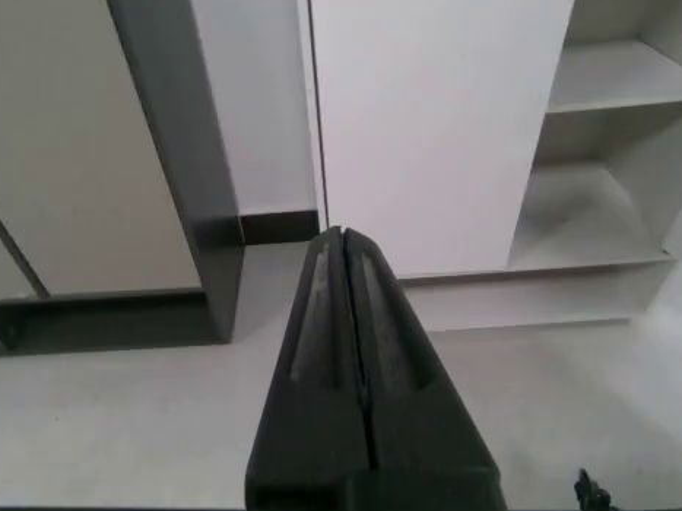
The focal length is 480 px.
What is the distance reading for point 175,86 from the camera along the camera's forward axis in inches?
25.13

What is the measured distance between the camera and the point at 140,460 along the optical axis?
682 millimetres

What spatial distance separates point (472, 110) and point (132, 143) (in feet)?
1.33

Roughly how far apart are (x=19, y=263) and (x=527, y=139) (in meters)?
0.73

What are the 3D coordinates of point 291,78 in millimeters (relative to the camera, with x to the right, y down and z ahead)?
(-87, -305, 820)

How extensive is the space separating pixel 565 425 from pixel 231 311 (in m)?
0.57

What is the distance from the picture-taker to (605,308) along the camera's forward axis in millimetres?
838

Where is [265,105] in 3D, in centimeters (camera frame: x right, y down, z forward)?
(-13.7, -26.8, 85.1)

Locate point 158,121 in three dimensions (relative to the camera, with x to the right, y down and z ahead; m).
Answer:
(-0.222, -0.162, 0.565)

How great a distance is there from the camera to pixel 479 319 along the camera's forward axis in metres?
0.83

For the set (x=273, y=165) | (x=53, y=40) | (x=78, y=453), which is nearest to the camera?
(x=53, y=40)

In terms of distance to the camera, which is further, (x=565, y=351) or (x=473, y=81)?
(x=565, y=351)

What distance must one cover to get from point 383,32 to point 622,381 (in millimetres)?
638

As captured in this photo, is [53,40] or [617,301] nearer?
[53,40]

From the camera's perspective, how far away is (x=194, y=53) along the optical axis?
0.74m

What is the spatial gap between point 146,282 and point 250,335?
21.7 cm

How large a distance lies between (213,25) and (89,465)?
71.0 cm

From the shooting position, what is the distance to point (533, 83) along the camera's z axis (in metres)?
0.55

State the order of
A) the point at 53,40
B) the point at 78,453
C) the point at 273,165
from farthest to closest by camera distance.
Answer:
1. the point at 273,165
2. the point at 78,453
3. the point at 53,40

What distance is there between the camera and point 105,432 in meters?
0.72

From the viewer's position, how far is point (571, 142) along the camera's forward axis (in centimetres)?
90.5

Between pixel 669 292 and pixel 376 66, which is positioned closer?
pixel 376 66

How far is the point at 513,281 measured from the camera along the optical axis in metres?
0.88
